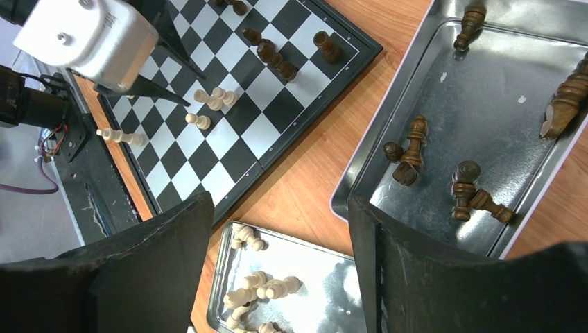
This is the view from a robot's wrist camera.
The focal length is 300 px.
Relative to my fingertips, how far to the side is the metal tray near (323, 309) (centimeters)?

Roughly 3.6 cm right.

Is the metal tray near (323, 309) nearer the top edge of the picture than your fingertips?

No.

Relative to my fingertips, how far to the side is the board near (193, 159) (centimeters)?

Roughly 11.0 cm left.

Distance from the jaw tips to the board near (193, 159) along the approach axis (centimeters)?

Close to 14.6 cm.

